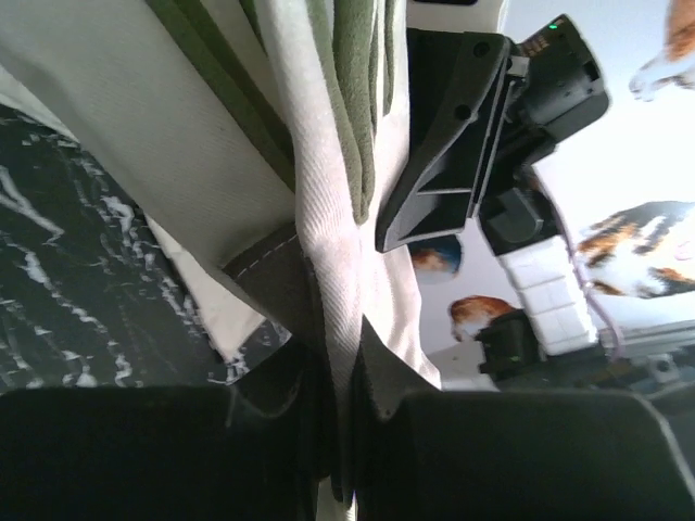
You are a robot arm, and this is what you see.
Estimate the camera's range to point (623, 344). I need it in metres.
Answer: Looks like 0.833m.
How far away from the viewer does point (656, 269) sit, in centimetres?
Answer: Around 77.1cm.
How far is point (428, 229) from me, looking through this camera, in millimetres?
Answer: It's 221mm away.
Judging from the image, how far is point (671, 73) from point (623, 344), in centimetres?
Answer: About 49.8cm, straight-line.
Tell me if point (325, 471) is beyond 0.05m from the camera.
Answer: Yes.
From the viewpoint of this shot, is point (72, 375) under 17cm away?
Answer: No.
